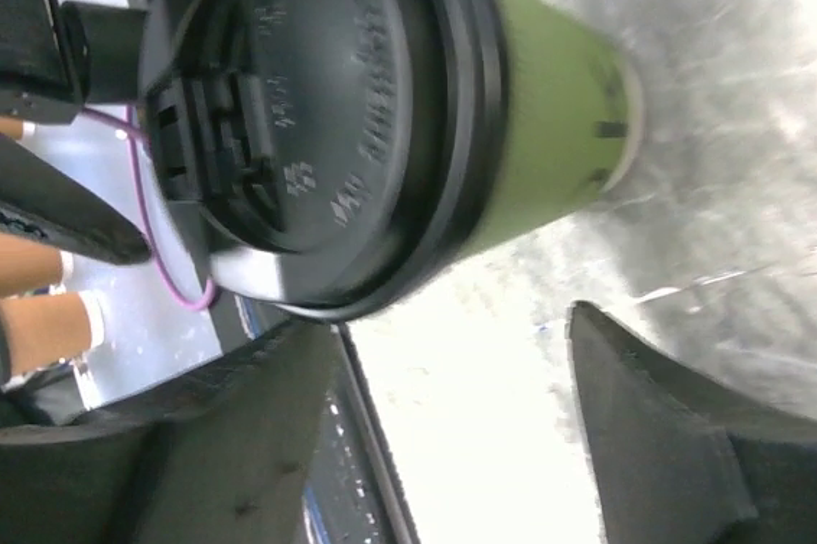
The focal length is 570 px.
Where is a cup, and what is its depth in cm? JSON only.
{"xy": [51, 328], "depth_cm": 57.4}
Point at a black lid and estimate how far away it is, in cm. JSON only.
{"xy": [313, 58], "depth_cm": 10.1}
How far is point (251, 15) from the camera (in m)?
0.109
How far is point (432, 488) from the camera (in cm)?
29.8
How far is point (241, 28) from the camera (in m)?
0.112
